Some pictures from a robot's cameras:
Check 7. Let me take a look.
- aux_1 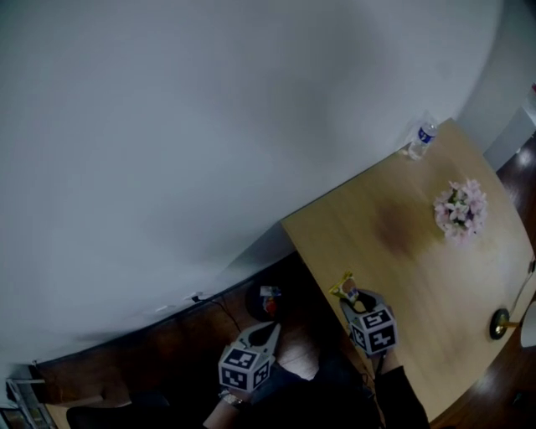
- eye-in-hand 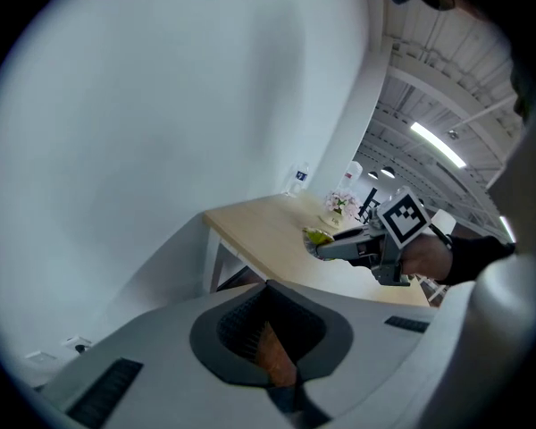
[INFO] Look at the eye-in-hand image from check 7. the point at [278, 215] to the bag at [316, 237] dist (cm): 28.1
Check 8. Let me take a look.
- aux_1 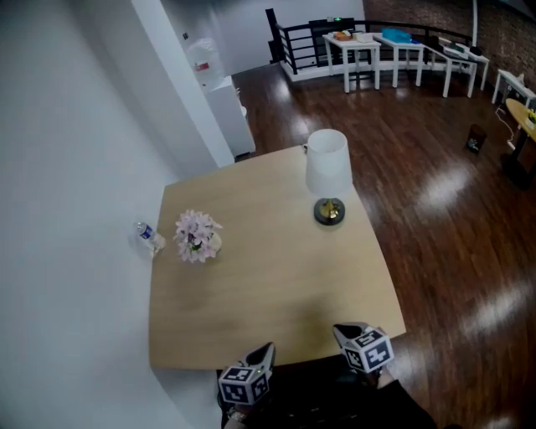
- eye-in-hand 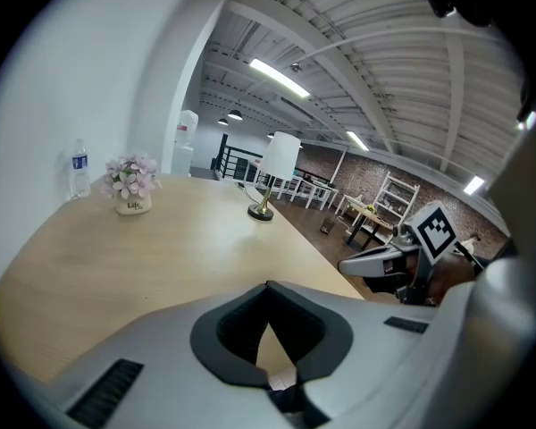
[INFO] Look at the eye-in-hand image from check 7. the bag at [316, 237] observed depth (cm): 23.9
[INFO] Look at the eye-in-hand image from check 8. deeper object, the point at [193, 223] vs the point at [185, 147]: point at [185, 147]
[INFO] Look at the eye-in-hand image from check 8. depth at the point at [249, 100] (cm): 404.7
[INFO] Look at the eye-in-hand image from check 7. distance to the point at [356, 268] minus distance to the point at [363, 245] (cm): 19.7
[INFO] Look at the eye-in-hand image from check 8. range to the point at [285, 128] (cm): 573.1
